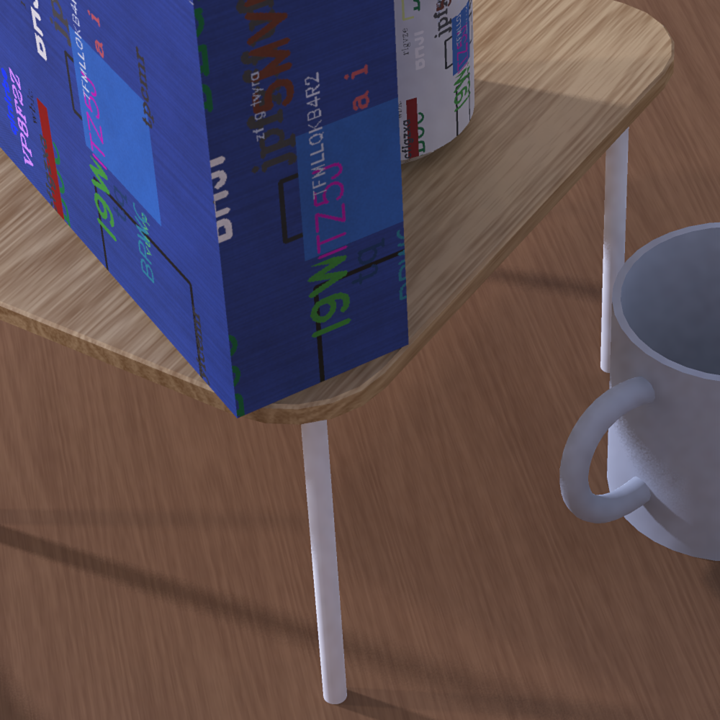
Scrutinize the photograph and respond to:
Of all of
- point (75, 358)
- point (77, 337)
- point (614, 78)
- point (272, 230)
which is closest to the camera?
point (272, 230)

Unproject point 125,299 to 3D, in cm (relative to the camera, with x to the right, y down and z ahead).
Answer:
(-7.3, -1.9, 75.2)

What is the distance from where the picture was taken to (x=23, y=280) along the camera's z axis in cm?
76.1

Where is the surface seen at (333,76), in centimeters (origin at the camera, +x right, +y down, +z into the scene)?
(-0.7, -7.6, 65.3)

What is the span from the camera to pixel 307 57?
64.4cm

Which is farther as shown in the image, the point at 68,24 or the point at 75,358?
the point at 75,358

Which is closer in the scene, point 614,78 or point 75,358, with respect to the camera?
point 614,78

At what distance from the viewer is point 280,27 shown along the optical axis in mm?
634

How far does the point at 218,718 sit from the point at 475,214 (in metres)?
0.192

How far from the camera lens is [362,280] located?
0.702 metres

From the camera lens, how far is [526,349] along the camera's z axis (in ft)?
3.130

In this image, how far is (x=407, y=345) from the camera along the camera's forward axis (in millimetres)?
730

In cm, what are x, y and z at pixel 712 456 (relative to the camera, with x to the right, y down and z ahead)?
(12.1, 3.3, 83.0)

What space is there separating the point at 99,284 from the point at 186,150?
0.110 metres

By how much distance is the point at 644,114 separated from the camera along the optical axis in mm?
1072

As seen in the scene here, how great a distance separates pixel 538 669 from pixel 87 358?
0.241 meters

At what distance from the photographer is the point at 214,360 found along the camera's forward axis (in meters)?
0.704

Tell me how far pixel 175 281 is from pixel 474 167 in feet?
0.435

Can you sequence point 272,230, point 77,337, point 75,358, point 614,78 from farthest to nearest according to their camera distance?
point 75,358, point 614,78, point 77,337, point 272,230

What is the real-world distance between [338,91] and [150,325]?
12.0 cm

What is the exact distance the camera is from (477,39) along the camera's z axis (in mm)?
853

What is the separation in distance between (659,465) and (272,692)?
0.156 metres

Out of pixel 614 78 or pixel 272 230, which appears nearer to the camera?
pixel 272 230
